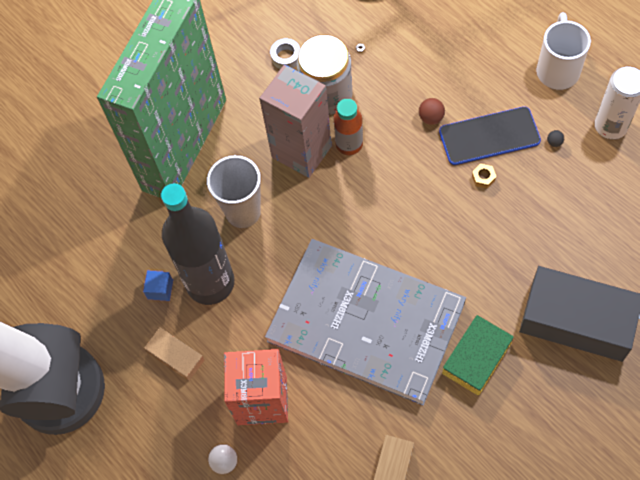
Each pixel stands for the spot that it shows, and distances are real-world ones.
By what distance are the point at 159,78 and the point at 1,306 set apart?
449 mm

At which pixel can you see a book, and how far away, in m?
(366, 321), 1.504 m

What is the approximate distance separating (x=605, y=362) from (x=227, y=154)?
668 mm

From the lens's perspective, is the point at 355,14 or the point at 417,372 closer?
the point at 417,372

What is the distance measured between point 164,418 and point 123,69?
0.501m

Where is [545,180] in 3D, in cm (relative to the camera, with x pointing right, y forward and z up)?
(35.3, 160.7, 9.3)

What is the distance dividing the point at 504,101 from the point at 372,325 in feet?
1.469

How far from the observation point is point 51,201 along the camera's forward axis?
1.642 meters

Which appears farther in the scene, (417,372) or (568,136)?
(568,136)

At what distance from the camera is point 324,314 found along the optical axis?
4.962 feet

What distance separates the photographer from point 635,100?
1521 mm

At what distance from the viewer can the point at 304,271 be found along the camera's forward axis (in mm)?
1542

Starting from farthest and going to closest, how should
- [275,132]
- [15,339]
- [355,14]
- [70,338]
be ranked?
[355,14], [275,132], [70,338], [15,339]

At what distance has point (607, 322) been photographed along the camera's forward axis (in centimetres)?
144.5

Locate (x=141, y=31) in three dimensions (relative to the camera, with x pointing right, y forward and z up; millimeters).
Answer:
(-247, 1419, 288)

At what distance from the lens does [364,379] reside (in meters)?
1.488

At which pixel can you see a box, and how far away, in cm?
(296, 120), 147.7 cm

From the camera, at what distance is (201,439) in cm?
147.2

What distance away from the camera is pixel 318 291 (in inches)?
60.14
